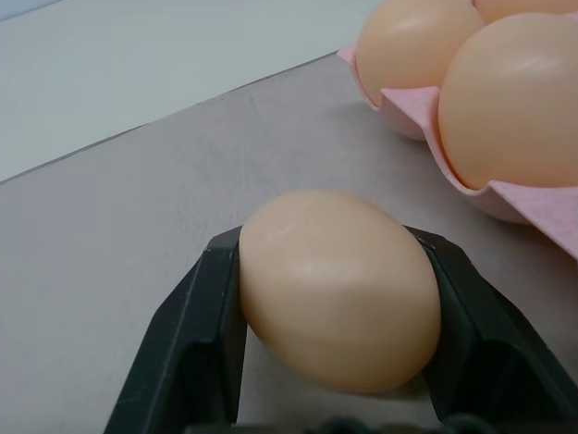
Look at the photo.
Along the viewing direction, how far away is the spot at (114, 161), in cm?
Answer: Around 17.4 cm.
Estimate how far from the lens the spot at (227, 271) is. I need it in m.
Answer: Around 0.074 m.
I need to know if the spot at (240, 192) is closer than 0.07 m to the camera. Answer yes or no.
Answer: No
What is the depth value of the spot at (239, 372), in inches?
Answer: It's 3.0 in away.
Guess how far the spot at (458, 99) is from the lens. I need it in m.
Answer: Approximately 0.086 m.
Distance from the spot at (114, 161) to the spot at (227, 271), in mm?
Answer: Roughly 128 mm in a straight line.
